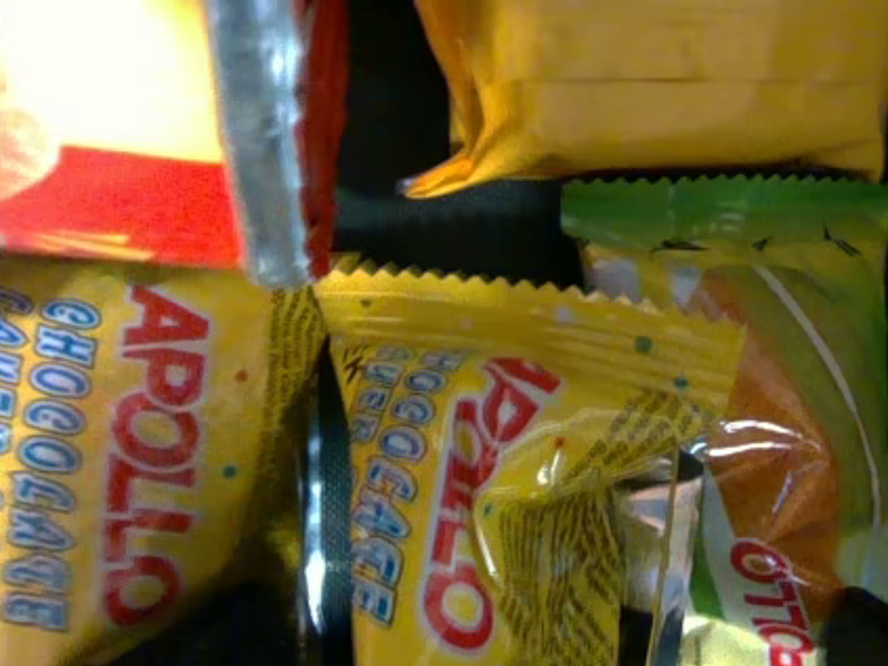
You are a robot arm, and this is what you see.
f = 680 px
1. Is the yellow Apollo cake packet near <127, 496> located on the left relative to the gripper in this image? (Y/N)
Y
